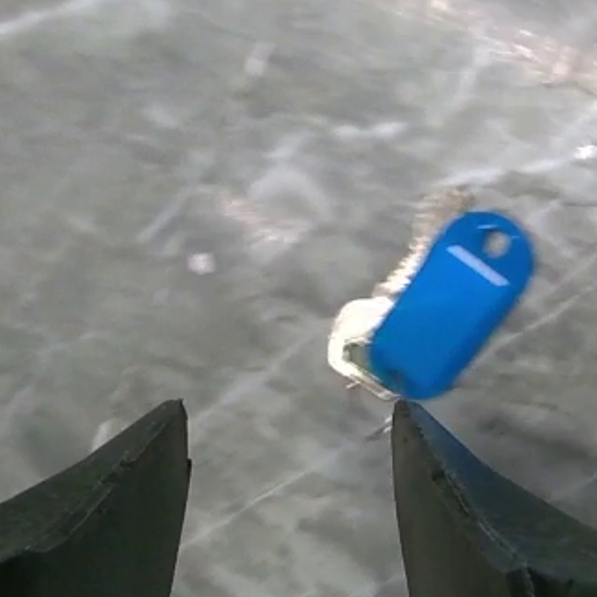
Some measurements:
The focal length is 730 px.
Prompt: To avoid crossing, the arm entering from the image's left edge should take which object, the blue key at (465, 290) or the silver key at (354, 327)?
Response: the silver key

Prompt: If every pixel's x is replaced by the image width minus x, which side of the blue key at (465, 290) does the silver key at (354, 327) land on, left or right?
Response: right

